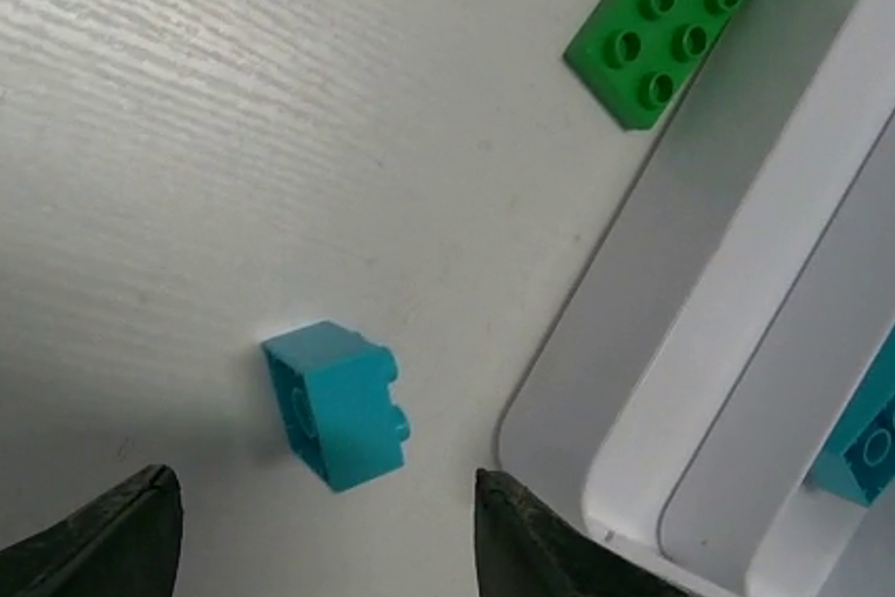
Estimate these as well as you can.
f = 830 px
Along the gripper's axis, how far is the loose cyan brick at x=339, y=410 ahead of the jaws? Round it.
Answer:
It's 3 cm.
